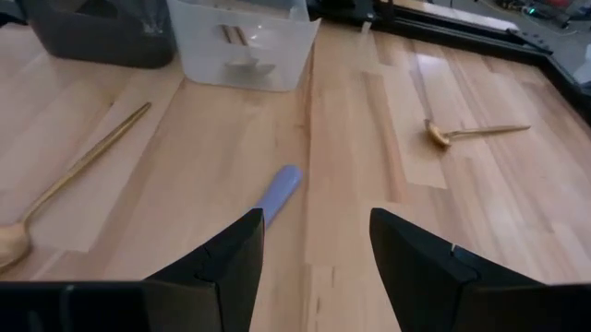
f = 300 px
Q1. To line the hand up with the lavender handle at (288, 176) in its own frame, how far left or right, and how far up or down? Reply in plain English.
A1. The sideways and vertical offset from the gripper's axis to the lavender handle at (288, 176) is 0.015 meters to the left and 0.038 meters down.

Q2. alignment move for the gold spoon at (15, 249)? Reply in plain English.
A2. Depth aside, aligning with the gold spoon at (15, 249) needs a move of 0.180 meters to the left and 0.054 meters down.

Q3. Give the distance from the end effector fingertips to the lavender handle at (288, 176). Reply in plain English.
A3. Straight-line range from the fingertips to the lavender handle at (288, 176): 0.140 meters.

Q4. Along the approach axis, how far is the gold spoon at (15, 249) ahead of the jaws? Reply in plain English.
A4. In the gripper's forward direction, the gap from the tips to the gold spoon at (15, 249) measures 0.055 meters.

